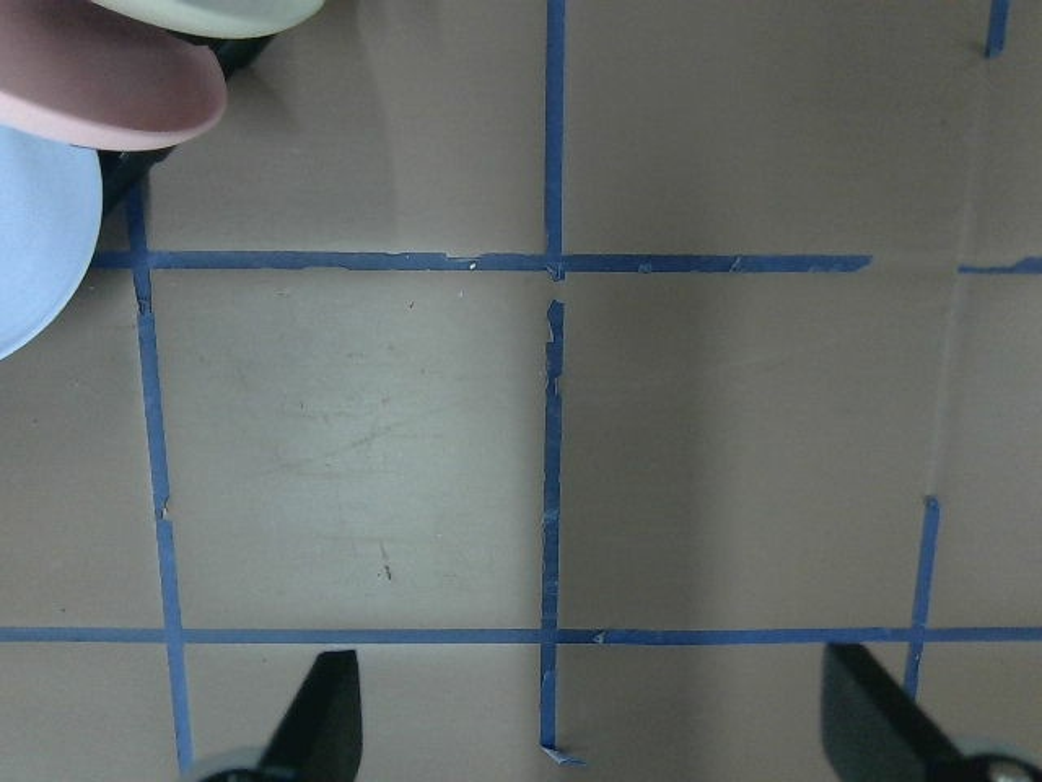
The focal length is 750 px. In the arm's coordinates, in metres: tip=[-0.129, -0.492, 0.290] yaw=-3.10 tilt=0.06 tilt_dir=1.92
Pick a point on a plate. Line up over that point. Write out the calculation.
Plate: pixel (49, 178)
Going straight down, the gripper lands at: (540, 405)
Error right in the picture ≈ -0.261 m
Error up in the picture ≈ 0.136 m
Picture right, in the arm's axes = (cos(yaw), sin(yaw)) = (cos(-3.10), sin(-3.10)) = (-0.999, -0.042)
Picture up, in the arm's axes = (-sin(yaw), cos(yaw)) = (0.042, -0.999)
Move = error right × picture right + error up × picture up = -0.261 × (-0.999, -0.042) + 0.136 × (0.042, -0.999) = (0.266, -0.125) m
Goal = tip + move = (-0.129, -0.492) + (0.266, -0.125) = (0.137, -0.617) m
Distance to move = √(0.266² + (-0.125)²) = 0.294 m
Already lined up (within 0.02 m)? 0.294 ≥ 0.02, so no
